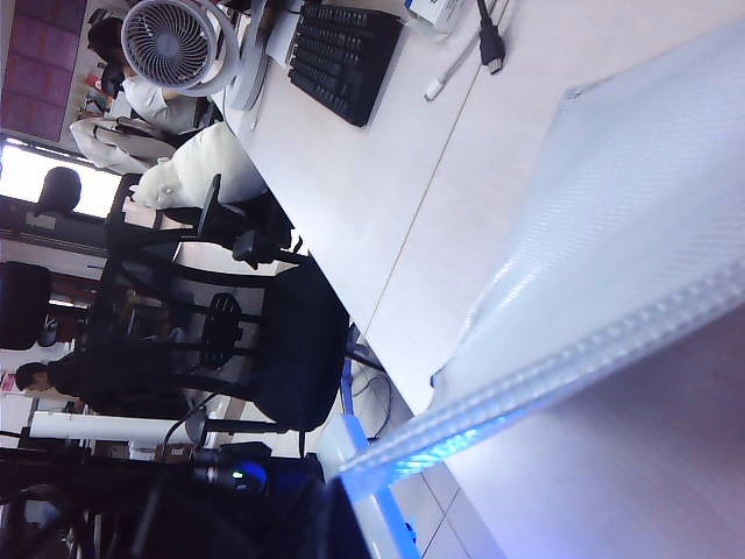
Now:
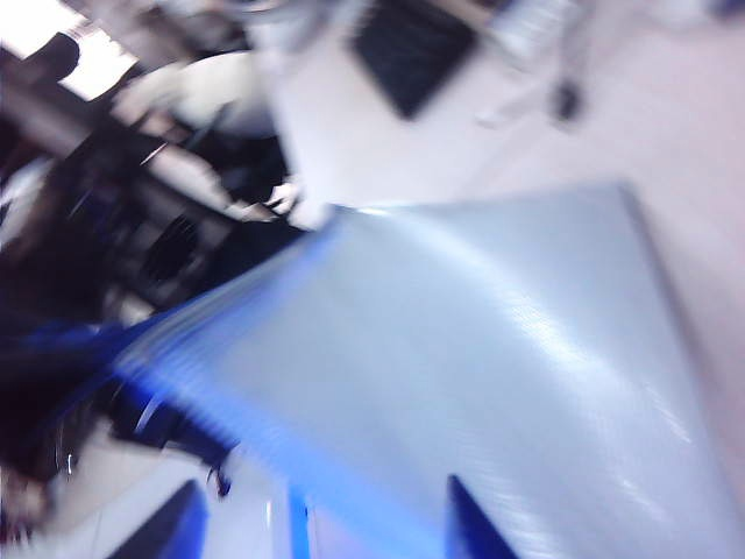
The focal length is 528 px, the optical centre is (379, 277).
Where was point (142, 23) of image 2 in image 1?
[120, 135]
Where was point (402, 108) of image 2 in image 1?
[357, 116]
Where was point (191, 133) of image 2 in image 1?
[198, 214]
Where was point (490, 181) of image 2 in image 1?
[454, 149]
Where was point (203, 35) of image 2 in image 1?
[175, 124]
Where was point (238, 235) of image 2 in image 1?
[274, 289]
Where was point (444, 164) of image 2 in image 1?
[410, 151]
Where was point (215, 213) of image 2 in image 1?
[250, 277]
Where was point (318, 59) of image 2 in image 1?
[274, 102]
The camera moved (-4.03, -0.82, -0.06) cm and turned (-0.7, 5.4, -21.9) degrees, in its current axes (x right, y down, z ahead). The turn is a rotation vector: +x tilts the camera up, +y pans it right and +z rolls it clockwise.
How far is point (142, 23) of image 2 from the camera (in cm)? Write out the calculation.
Match in image 1: (120, 135)
Lens distortion: small
With the camera's turn undone = (120, 135) rotated by (0.7, -5.4, 21.9) degrees = (133, 21)
Disparity in x = 133 − 142 = -9 px, too small to triangulate
Depth ≈ 240.5 cm
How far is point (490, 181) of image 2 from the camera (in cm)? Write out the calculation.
Match in image 1: (454, 149)
Lens distortion: small
With the camera's turn undone = (454, 149) rotated by (0.7, -5.4, 21.9) degrees = (448, 172)
Disparity in x = 448 − 490 = -42 px
Pixels from centre = 448 − 379 = 69 px
Depth = (focal length × move right − pixels from centre × move ahead) ÷ disparity = (528 × (-4.03) − 69 × (-0.06)) ÷ (-42) = (-2127.84 − (-4.14)) ÷ (-42) = -2123.7 ÷ (-42) = 50.6 cm
